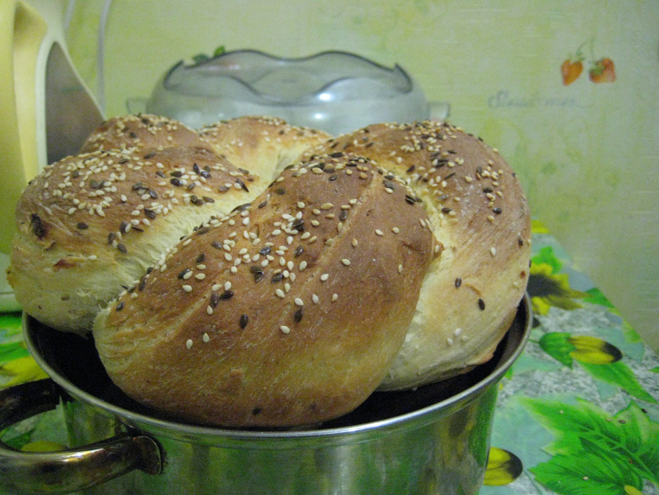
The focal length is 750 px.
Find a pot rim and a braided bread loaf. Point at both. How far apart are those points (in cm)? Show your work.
Pot rim: at (279, 436), depth ~ 29.0 cm
Braided bread loaf: at (273, 262), depth ~ 31.8 cm
Offset in the image plane ~ 6.6 cm
Depth offset = 31.8 - 29.0 = 2.8 cm
Distance = sqrt(offset in the image plane**2 + depth offset**2) = sqrt(6.6**2 + 2.8**2) = 7.2 cm
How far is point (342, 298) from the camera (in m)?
0.312
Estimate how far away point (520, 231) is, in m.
0.372
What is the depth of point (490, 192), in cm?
37.6
